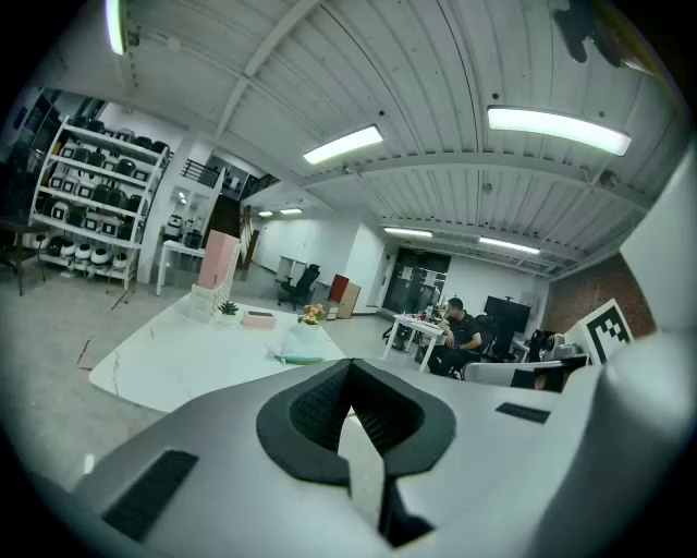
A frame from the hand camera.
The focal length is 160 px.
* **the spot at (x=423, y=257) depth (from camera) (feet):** 15.4
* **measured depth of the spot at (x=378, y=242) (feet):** 14.4
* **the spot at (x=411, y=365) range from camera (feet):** 7.5
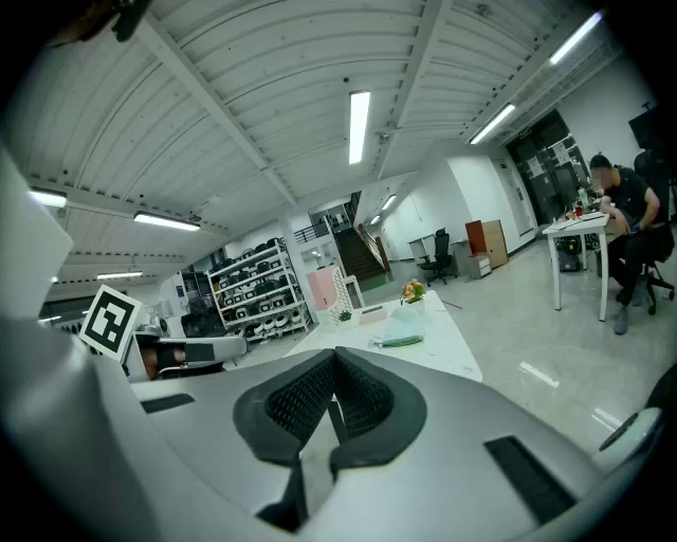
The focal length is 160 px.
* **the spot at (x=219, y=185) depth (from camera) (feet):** 6.6
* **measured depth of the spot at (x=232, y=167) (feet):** 5.9
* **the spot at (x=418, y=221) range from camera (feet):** 13.3
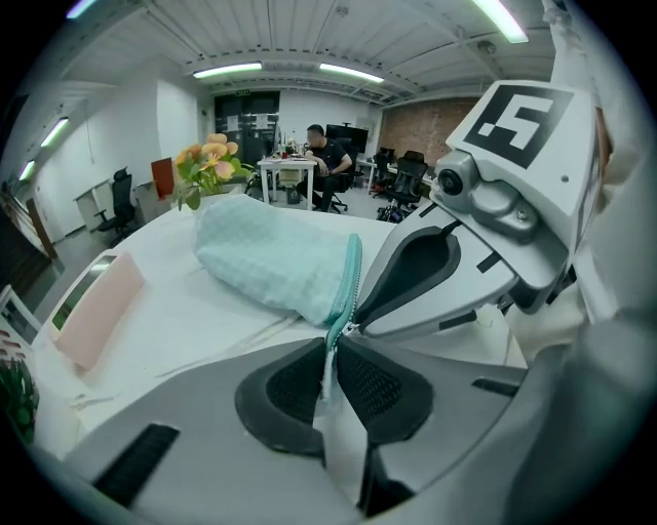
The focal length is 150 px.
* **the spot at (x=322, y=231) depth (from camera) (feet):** 0.7
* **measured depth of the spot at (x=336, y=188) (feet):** 6.3
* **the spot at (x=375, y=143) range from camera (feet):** 12.2
